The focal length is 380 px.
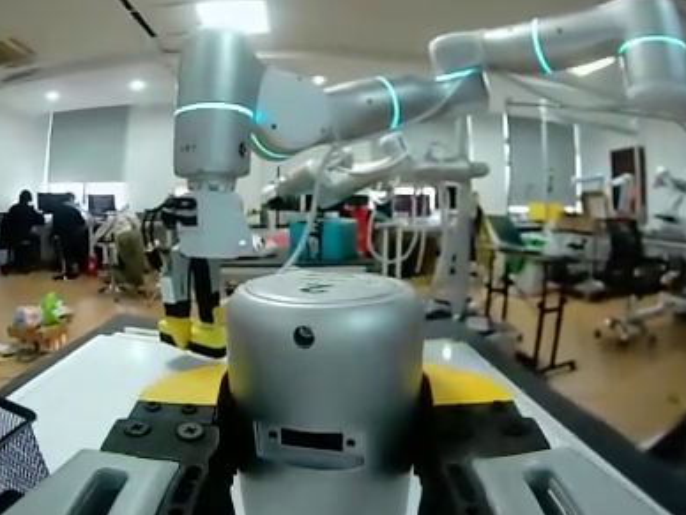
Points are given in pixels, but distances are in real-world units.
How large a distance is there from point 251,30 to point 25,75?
3.012 meters

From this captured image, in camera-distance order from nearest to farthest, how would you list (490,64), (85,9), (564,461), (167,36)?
(564,461) → (490,64) → (85,9) → (167,36)

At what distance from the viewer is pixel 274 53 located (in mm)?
3486

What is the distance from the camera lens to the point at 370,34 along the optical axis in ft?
10.426

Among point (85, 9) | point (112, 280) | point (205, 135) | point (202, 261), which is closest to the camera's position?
point (205, 135)

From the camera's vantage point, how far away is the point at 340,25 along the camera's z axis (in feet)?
9.803

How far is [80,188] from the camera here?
169.07 inches

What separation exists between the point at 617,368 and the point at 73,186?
6.299 meters

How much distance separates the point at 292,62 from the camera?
365.0 centimetres

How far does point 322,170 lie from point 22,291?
382.5 cm

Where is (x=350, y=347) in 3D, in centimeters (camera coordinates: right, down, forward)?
(0.2, 1.9, 7.5)

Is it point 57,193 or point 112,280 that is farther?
point 57,193

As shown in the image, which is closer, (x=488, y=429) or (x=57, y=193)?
(x=488, y=429)

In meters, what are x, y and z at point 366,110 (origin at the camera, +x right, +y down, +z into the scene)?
(0.038, -0.226, 0.548)

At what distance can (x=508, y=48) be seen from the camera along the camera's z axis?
0.521 metres

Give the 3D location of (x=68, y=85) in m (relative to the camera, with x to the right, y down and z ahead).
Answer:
(-3.502, -2.044, 3.417)

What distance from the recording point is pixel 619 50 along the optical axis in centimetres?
38.7

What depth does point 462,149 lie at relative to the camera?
81.89 inches

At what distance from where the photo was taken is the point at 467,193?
2.094 metres

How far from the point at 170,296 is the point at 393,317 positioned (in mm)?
403

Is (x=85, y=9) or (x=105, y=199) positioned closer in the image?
(x=85, y=9)

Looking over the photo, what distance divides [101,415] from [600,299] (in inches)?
172.08

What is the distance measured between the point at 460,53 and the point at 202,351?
0.632m
